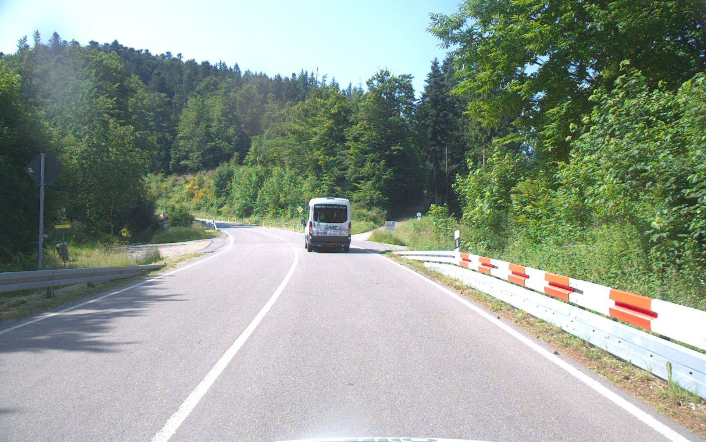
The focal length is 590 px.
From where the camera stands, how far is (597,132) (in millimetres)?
14983

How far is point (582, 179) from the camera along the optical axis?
1308cm

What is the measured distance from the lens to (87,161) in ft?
169

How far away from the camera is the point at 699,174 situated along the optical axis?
27.0 ft

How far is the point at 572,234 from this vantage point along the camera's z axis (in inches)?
529

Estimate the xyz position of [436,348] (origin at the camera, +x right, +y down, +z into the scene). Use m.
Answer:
(0.93, 1.50, 7.14)

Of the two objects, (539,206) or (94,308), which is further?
(539,206)

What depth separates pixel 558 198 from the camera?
49.5 feet

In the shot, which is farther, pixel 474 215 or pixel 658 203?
pixel 474 215

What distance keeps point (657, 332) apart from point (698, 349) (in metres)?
0.67

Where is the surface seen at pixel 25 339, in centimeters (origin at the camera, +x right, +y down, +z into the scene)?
(-448, 156, 798)

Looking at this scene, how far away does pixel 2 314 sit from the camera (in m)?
9.99

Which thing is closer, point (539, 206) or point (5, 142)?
point (539, 206)

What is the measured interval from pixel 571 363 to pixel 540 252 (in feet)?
26.6

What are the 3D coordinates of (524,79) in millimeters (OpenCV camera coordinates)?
(5236, -4130, 18708)

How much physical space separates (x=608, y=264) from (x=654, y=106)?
4360 mm

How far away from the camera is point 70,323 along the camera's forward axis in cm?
918

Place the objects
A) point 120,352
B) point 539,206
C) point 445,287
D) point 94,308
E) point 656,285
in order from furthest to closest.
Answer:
point 539,206, point 445,287, point 94,308, point 656,285, point 120,352

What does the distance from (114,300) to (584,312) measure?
8752 millimetres

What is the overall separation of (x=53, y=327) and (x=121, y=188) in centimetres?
5095

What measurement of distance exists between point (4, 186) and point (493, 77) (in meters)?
18.5

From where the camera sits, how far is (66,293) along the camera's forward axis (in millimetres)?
12534

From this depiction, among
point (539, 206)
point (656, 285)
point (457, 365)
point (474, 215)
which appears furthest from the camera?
point (474, 215)
